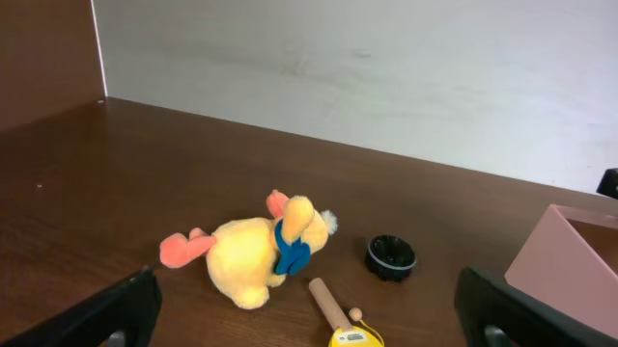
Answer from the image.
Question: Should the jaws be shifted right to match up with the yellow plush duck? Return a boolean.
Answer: False

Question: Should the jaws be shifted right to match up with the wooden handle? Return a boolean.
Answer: True

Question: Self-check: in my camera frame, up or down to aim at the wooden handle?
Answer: Down.

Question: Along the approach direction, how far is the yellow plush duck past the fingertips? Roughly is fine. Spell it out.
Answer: One hundred thirty-nine millimetres.

